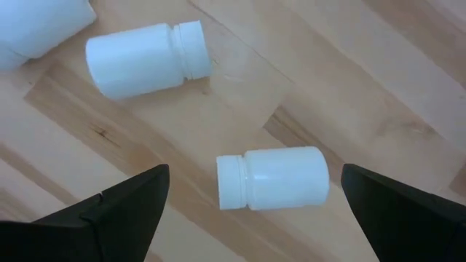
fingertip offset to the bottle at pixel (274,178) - Right by 0.014 metres, down by 0.022 metres, forward by 0.031 metres
